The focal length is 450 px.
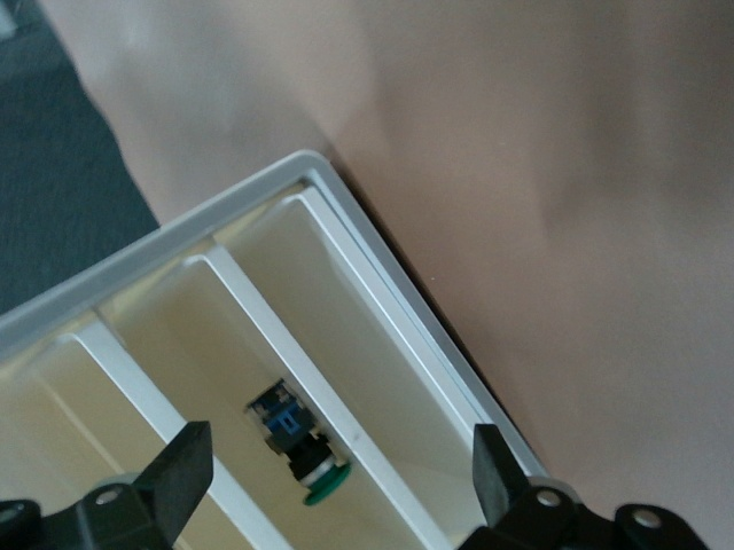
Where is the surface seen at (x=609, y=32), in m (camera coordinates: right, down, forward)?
(0.076, -0.079, 0.140)

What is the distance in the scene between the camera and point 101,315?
20.3 centimetres

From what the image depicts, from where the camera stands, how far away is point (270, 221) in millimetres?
262

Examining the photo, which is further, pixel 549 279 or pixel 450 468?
pixel 450 468

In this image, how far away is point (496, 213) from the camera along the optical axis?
0.693ft

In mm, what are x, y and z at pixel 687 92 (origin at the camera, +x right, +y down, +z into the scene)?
(97, -57, 135)

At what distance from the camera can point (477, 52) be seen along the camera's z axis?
0.174 meters

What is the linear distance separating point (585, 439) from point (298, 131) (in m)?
0.255

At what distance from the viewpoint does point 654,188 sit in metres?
0.156

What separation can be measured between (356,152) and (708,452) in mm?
229

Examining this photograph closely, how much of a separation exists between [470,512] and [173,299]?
0.281m

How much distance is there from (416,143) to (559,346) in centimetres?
12.7

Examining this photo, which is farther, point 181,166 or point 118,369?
point 181,166

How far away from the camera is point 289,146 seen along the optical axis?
0.302 meters

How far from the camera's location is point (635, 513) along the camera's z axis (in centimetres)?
9.8

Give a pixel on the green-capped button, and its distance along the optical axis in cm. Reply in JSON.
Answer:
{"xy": [296, 448], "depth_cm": 26.8}

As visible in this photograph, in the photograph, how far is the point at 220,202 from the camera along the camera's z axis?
0.756ft

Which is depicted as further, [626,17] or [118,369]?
[118,369]
